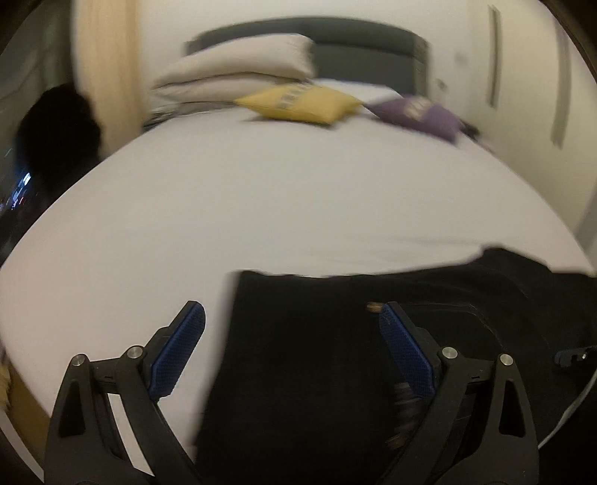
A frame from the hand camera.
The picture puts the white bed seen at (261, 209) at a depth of 0.38 m.
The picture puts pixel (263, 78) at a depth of 1.03 m.
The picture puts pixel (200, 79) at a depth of 1.05 m.
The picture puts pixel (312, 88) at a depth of 0.78 m.
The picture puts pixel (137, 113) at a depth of 1.45 m.
